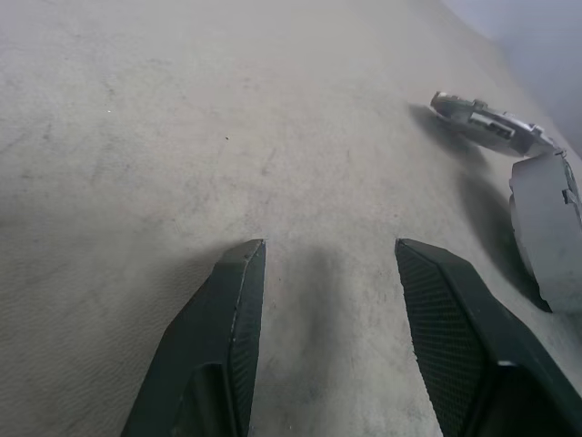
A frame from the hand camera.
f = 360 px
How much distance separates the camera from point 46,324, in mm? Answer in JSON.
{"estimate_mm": 74}
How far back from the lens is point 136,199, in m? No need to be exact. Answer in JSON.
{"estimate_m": 0.10}
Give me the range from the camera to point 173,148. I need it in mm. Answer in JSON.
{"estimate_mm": 114}
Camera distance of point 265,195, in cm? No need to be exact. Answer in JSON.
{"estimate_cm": 12}
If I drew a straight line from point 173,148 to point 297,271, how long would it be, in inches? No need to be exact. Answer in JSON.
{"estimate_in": 2}
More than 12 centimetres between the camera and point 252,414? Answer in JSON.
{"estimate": false}
